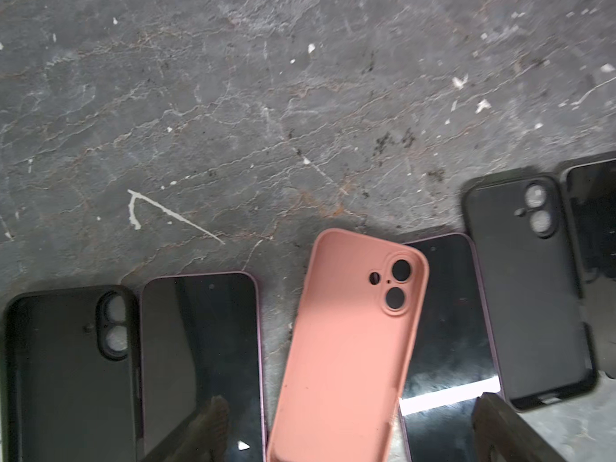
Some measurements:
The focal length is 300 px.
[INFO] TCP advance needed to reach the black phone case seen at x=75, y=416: 0.056m
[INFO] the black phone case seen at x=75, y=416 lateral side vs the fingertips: left
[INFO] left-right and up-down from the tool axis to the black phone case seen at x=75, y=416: left by 0.167m, down by 0.079m
